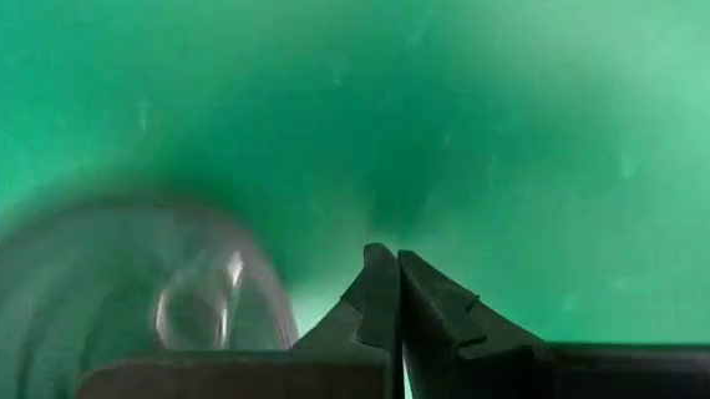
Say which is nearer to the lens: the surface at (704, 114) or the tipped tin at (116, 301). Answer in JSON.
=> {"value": "surface at (704, 114)"}
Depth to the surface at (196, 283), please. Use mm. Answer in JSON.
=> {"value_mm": 116}
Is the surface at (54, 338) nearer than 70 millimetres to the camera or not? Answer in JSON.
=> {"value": false}
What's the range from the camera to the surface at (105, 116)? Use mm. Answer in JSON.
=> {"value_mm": 110}
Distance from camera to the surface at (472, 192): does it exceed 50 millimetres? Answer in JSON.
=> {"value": true}
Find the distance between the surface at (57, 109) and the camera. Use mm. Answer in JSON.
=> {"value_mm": 110}
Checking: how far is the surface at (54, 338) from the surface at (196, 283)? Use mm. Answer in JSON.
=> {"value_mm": 43}
